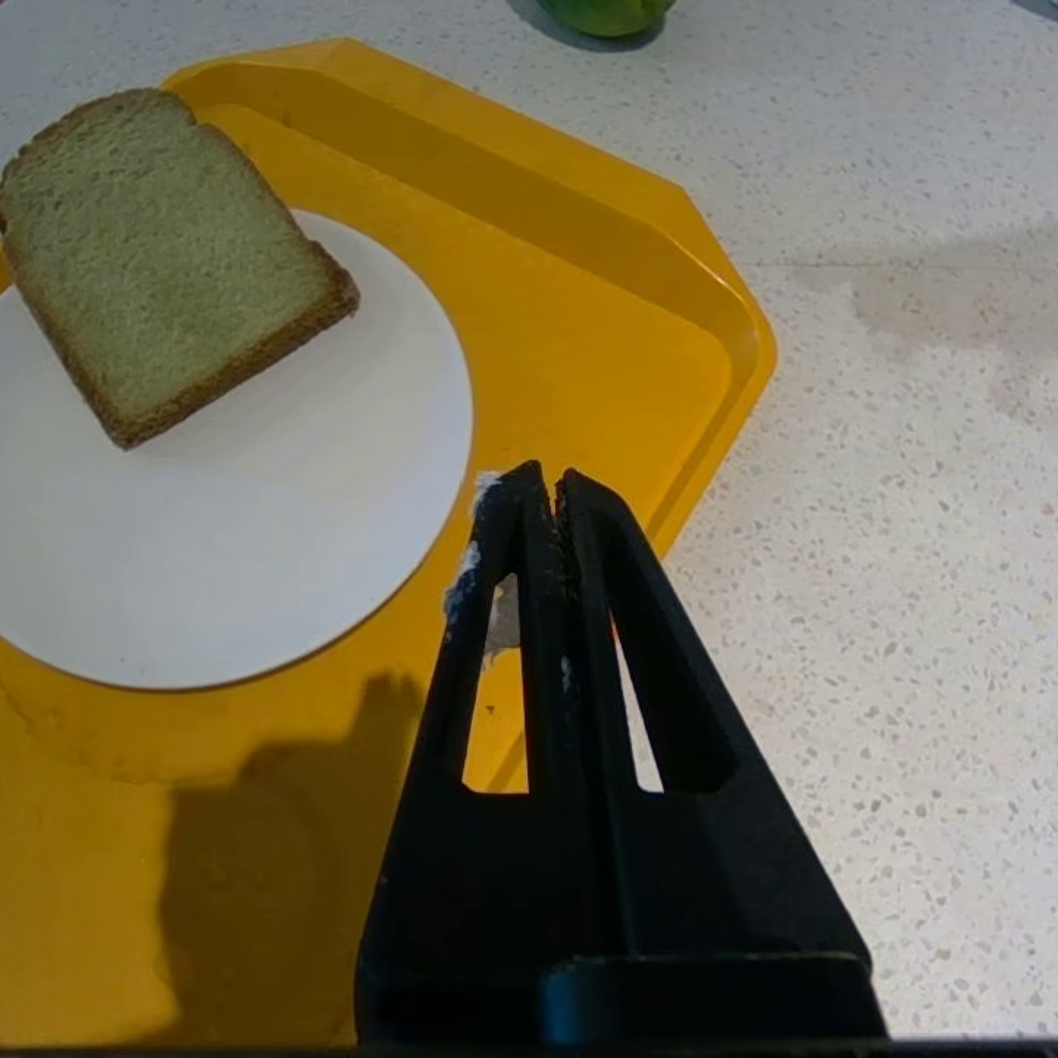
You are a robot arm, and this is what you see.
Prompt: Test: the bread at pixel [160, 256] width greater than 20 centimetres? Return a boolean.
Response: false

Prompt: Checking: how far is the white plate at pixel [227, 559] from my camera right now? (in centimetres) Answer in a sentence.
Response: The range from the camera to the white plate at pixel [227, 559] is 34.2 centimetres.

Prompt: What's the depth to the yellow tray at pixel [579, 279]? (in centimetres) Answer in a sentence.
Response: The distance between the lens and the yellow tray at pixel [579, 279] is 39.7 centimetres.

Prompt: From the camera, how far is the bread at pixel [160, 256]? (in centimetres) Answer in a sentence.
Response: Along the camera's viewing axis, the bread at pixel [160, 256] is 35.9 centimetres out.

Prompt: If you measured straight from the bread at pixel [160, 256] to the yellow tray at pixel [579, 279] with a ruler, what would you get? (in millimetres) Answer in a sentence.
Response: Taking depth into account, the bread at pixel [160, 256] and the yellow tray at pixel [579, 279] are 166 millimetres apart.

